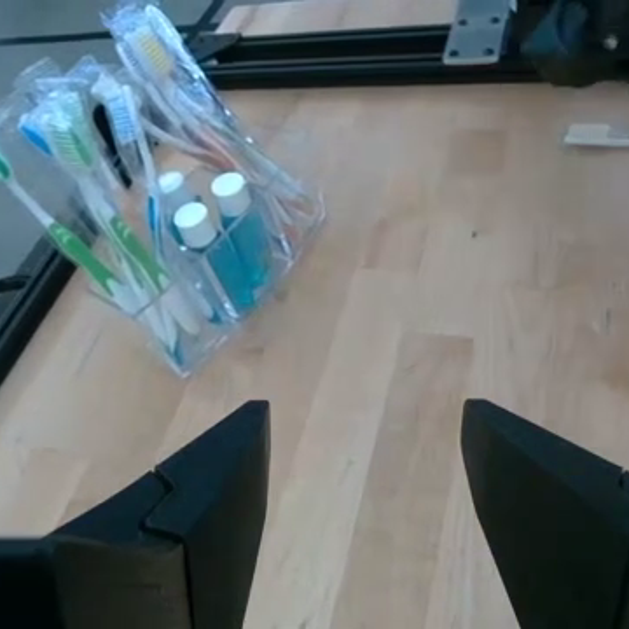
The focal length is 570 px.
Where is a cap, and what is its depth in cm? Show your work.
Position in the image: (229, 184)
Edge pixels: (223, 173), (240, 214)
Size in the image = sqrt((240 - 223)**2 + (214 - 173)**2) = 44 px
Real size ~ 2.8 cm
Depth = focal length * real size / size in the image = 570 * 2.8 / 44 = 36.3 cm
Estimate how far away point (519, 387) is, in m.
0.347
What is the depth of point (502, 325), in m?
0.375
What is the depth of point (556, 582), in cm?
7.3
